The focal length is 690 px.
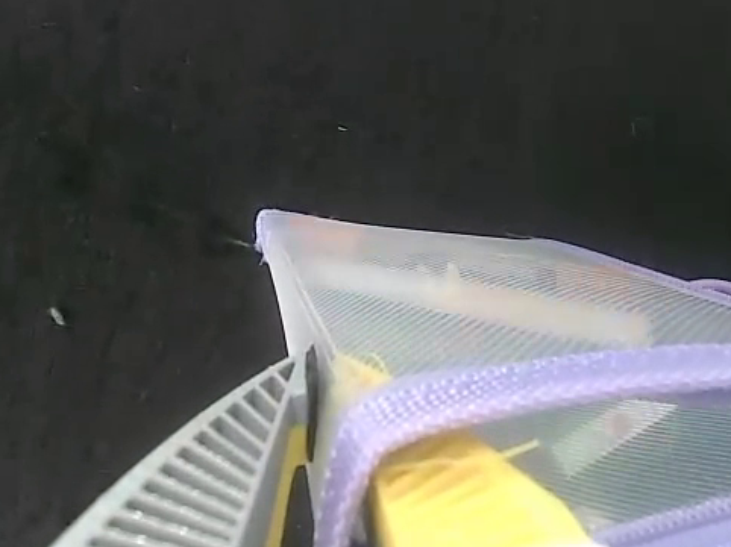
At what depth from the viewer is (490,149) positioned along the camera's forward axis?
0.30m

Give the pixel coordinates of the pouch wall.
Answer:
[563, 358]

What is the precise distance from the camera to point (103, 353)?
0.29 meters

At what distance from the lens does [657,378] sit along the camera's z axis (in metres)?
0.12

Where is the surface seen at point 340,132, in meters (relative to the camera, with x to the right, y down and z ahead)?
(-0.011, -0.061, 0.298)

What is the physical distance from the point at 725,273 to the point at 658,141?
6.8 centimetres

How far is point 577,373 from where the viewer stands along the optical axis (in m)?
0.11

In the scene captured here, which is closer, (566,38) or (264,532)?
(264,532)

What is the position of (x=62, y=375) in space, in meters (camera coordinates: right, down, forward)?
(-0.122, 0.041, 0.287)

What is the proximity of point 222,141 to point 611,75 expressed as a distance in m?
0.18

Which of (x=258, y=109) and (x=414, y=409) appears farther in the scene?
(x=258, y=109)

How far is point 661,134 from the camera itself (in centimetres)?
31.0

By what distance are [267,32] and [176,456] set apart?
0.23 meters

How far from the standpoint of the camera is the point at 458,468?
0.324 feet

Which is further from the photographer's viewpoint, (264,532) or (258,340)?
(258,340)

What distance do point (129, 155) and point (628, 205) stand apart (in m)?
0.22

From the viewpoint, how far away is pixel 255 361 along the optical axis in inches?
11.54

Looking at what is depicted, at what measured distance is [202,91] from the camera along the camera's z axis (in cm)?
29.3
